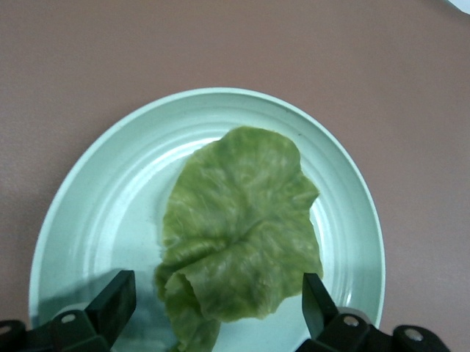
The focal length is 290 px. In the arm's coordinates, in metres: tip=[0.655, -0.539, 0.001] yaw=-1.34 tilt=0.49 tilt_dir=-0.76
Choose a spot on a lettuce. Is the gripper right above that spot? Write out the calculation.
Lettuce: pixel (239, 228)
Going straight down, the gripper lands at: (219, 286)
Gap right in the picture: about 0.008 m
Gap up in the picture: about 0.033 m
Picture right, in the arm's axes = (cos(yaw), sin(yaw)) = (cos(-1.34), sin(-1.34)) = (0.229, -0.973)
Picture up, in the arm's axes = (-sin(yaw), cos(yaw)) = (0.973, 0.229)
Move = gap right * picture right + gap up * picture up = 0.008 * (0.229, -0.973) + 0.033 * (0.973, 0.229) = (0.034, 0.000) m
Target = tip + move = (0.655, -0.539) + (0.034, 0.000) = (0.689, -0.539) m
Distance to move = sqrt(0.034^2 + 0.000^2) = 0.034 m
Lined up (within 0.02 m)? 0.034 >= 0.02, so no
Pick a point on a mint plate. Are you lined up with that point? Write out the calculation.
Mint plate: pixel (96, 199)
Going straight down, the gripper lands at: (219, 286)
Gap right in the picture: about -0.067 m
Gap up in the picture: about 0.049 m
Picture right, in the arm's axes = (cos(yaw), sin(yaw)) = (cos(-1.34), sin(-1.34)) = (0.229, -0.973)
Picture up, in the arm's axes = (-sin(yaw), cos(yaw)) = (0.973, 0.229)
Move = gap right * picture right + gap up * picture up = -0.067 * (0.229, -0.973) + 0.049 * (0.973, 0.229) = (0.032, 0.076) m
Target = tip + move = (0.655, -0.539) + (0.032, 0.076) = (0.687, -0.463) m
Distance to move = sqrt(0.032^2 + 0.076^2) = 0.082 m
Lined up (within 0.02 m)? 0.082 >= 0.02, so no
